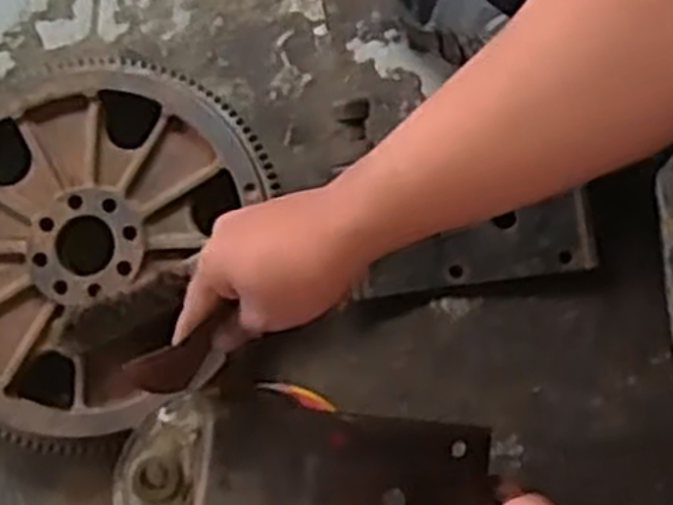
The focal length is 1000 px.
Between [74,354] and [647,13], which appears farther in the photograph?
[74,354]

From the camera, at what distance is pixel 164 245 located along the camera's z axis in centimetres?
82.1

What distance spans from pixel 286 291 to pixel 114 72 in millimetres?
366

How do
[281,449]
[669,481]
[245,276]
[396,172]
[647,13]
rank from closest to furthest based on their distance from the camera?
[647,13]
[396,172]
[245,276]
[281,449]
[669,481]

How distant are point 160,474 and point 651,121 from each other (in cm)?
41.7

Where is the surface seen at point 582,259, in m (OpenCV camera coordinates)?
(0.197, 0.006, 0.786)

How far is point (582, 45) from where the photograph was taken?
1.385ft

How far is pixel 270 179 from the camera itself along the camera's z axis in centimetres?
81.9

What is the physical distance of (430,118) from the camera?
1.626ft

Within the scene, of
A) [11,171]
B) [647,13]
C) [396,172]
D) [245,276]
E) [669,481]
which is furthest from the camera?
[11,171]

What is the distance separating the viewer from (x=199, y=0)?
0.884 meters

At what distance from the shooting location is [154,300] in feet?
2.564

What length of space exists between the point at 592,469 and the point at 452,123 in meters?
0.406

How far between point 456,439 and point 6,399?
0.361 m

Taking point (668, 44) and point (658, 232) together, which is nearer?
point (668, 44)

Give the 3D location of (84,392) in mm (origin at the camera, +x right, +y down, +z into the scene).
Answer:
(-194, 108, 805)

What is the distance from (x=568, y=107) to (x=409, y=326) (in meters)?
0.412

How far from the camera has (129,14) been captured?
888 millimetres

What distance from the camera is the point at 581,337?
802 mm

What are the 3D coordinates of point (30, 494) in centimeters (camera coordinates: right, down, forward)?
(-24.3, 19.2, 83.8)

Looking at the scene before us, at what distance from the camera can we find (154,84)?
2.742 ft

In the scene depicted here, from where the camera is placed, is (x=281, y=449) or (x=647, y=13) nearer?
(x=647, y=13)

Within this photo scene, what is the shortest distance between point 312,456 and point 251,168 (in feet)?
0.851
